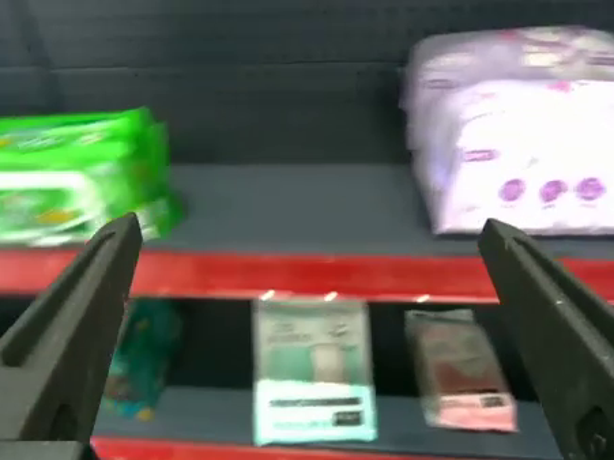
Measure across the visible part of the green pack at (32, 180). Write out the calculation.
Real span ≈ 10.8 cm
Edges: (28, 116), (36, 243)
Span in the image = √((36 − 28)² + (243 − 116)²) = 127 px
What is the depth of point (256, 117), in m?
0.560
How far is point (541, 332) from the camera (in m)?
0.101
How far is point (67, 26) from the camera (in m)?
0.551
